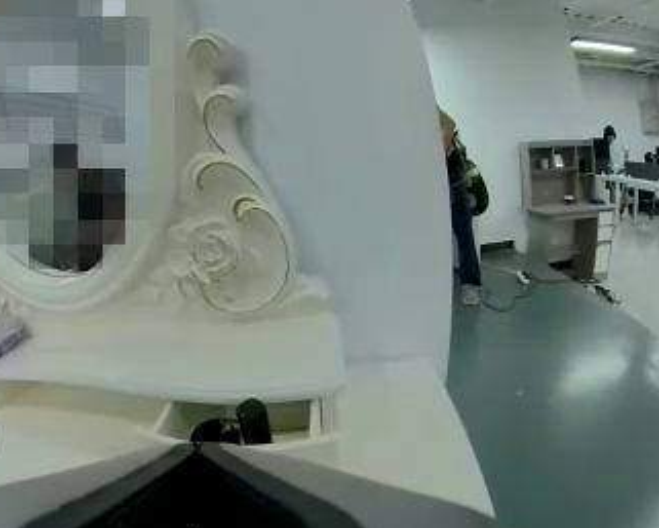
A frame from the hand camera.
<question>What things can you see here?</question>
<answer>White dressing table, mirror, open drawer, desk with shelves, people, cable</answer>
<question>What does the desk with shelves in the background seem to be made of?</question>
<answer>Wood or wood-look board</answer>
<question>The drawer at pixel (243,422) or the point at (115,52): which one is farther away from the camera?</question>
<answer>point at (115,52)</answer>
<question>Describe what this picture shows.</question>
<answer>An ornate white dressing table with an open drawer holding dark objects stands by a pale partition, with people and desks in the room beyond.</answer>
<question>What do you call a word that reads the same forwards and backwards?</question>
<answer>A word that reads the same in both directions is called a palindrome.</answer>
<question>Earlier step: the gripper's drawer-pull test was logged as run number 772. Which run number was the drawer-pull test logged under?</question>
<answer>The drawer-pull test was logged as run number 772.</answer>
